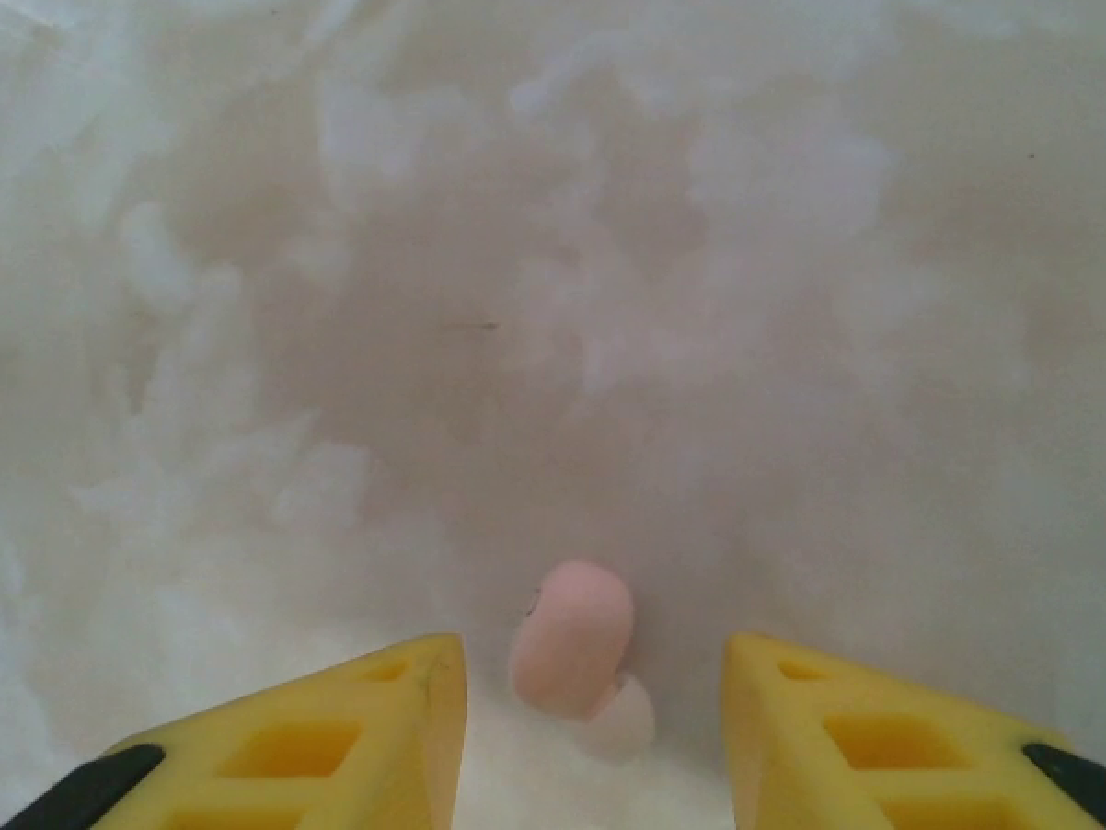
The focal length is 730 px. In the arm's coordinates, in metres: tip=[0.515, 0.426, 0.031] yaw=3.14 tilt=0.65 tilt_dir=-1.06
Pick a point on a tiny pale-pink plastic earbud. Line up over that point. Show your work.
Tiny pale-pink plastic earbud: at (571, 639)
Spot straight below the gripper: (611, 656)
Error right in the image ≈ -0.006 m
Error up in the image ≈ 0.002 m
Image right, in the arm's axes = (cos(yaw), sin(yaw)) = (cos(3.14), sin(3.14)) = (-1.000, 0.002)
Image up, in the arm's axes = (-sin(yaw), cos(yaw)) = (-0.002, -1.000)
Move = error right × image right + error up × image up = -0.006 × (-1.000, 0.002) + 0.002 × (-0.002, -1.000) = (0.006, -0.002) m
Goal = tip + move = (0.515, 0.426) + (0.006, -0.002) = (0.521, 0.424) m
Distance to move = √(0.006² + (-0.002)²) = 0.006 m
Lined up already (within 0.02 m)? 0.006 < 0.02, so yes
